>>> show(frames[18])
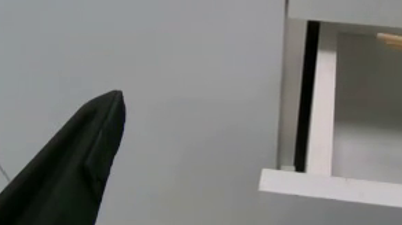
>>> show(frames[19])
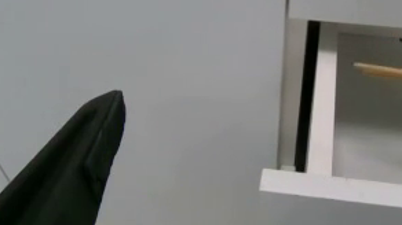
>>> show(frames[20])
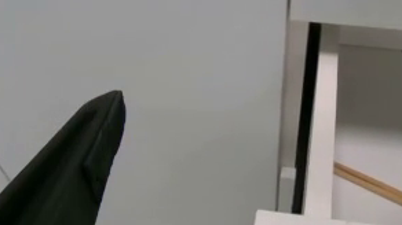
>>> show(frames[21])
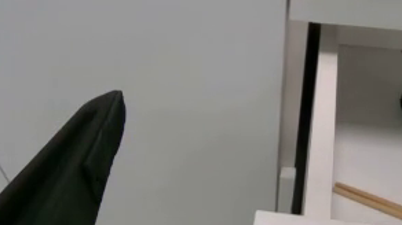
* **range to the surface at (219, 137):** 51.8cm.
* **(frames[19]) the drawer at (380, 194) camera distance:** 26.3cm.
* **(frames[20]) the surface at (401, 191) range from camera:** 45.9cm.
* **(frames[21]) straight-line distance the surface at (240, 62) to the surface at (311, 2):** 9.4cm.
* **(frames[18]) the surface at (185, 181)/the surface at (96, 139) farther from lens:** The surface at (185, 181).
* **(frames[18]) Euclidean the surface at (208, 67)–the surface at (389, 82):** 27.6cm.
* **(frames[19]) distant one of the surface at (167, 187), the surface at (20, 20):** The surface at (167, 187).
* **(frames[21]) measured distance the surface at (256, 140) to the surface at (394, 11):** 20.7cm.
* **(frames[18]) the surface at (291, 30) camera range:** 41.7cm.
